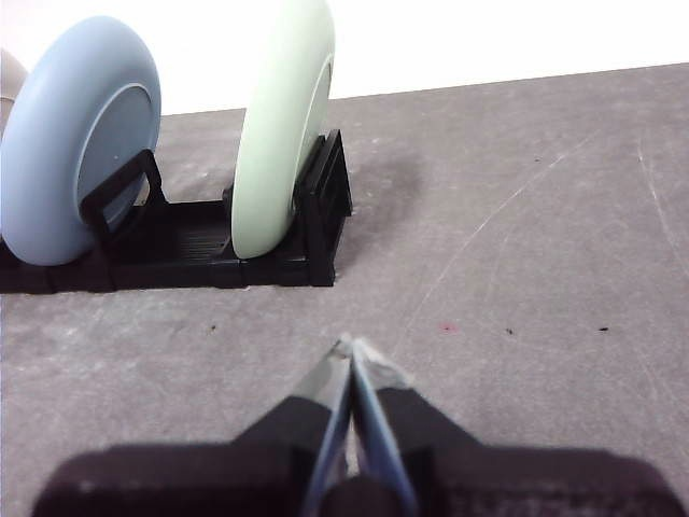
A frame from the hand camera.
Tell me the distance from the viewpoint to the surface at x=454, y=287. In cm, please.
approx. 33.8 cm
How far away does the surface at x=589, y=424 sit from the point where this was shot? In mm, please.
approx. 237 mm
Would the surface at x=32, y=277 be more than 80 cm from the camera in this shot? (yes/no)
no
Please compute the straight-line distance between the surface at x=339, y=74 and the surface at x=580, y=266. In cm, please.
approx. 52.6 cm
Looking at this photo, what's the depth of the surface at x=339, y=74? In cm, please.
approx. 74.2 cm
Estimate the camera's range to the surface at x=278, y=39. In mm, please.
approx. 269 mm
